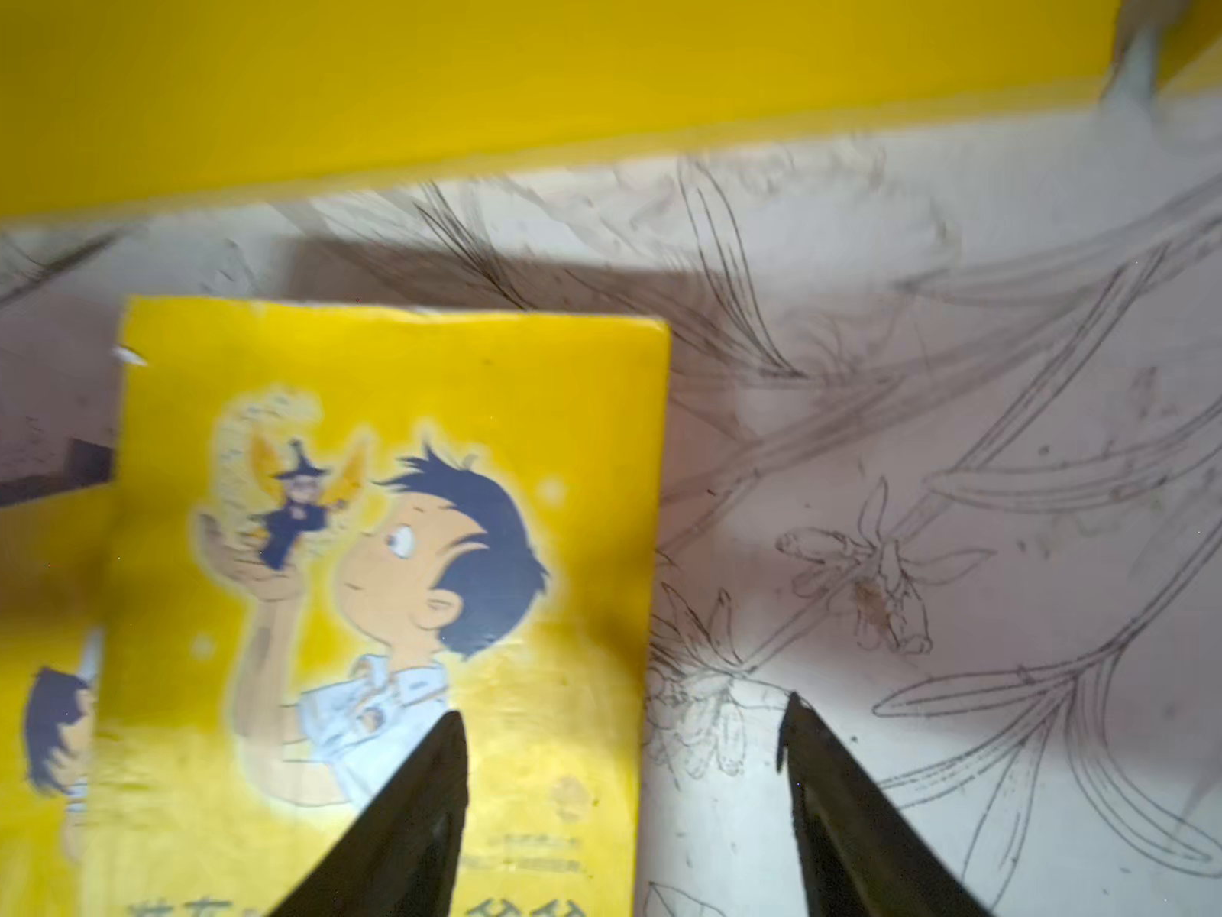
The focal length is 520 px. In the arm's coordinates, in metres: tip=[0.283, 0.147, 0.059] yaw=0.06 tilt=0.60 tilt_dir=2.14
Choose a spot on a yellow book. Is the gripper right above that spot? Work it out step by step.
Yellow book: pixel (385, 529)
Where the gripper would land: (649, 691)
Error right in the picture ~ -0.064 m
Error up in the picture ~ 0.033 m
Picture right, in the arm's axes = (cos(yaw), sin(yaw)) = (cos(0.06), sin(0.06)) = (0.998, 0.060)
Picture up, in the arm's axes = (-sin(yaw), cos(yaw)) = (-0.060, 0.998)
Move = error right * picture right + error up * picture up = -0.064 * (0.998, 0.060) + 0.033 * (-0.060, 0.998) = (-0.066, 0.029) m
Goal = tip + move = (0.283, 0.147) + (-0.066, 0.029) = (0.217, 0.176) m
Length of the move = sqrt((-0.066)**2 + 0.029**2) = 0.072 m
Lined up (within 0.02 m)? 0.072 >= 0.02, so no
